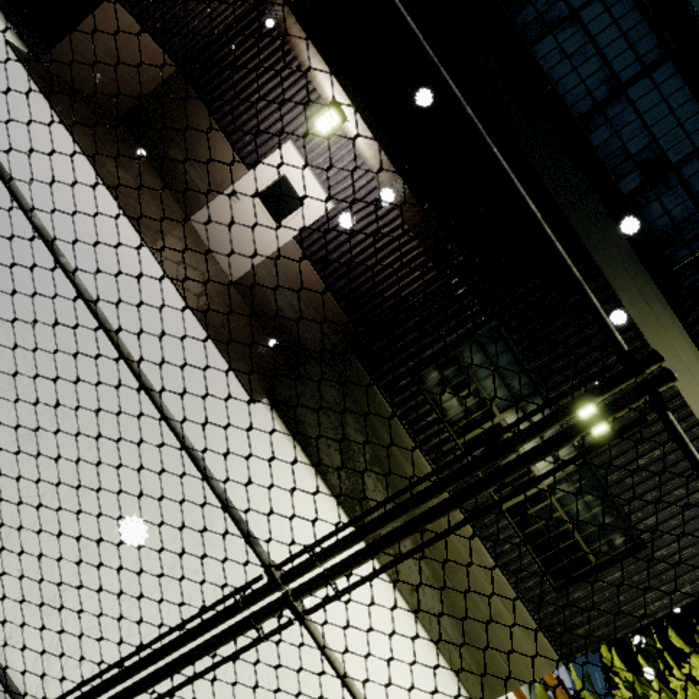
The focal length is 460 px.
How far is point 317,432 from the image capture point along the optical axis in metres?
7.05

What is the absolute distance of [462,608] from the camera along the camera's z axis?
276 inches

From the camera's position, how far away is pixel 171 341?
5.52m

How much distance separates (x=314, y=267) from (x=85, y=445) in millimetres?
6003

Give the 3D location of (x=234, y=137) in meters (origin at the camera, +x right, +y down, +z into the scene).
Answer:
(-2.18, -3.97, 8.84)

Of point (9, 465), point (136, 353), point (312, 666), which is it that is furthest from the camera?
point (136, 353)

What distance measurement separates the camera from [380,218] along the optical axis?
28.4 feet

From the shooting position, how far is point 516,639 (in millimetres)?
6963

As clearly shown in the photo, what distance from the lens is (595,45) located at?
6352 mm

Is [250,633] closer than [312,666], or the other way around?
[250,633]

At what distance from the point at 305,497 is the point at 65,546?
3.74m

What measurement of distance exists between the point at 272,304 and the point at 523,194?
302 inches

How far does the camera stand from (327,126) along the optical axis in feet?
24.0

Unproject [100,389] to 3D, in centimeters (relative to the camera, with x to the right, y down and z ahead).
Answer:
(-212, 34, 390)

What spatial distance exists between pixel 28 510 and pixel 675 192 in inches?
313

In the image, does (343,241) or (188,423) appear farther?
(343,241)

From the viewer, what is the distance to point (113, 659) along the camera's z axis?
260 centimetres

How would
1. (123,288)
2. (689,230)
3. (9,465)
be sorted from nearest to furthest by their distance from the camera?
(9,465) < (123,288) < (689,230)

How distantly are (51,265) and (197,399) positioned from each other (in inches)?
76.3

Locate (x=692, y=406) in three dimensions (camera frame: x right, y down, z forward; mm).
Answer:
(4768, 806, 6428)

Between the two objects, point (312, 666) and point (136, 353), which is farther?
point (136, 353)

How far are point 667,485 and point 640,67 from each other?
5761 mm

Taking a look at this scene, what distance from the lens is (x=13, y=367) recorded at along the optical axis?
325 centimetres
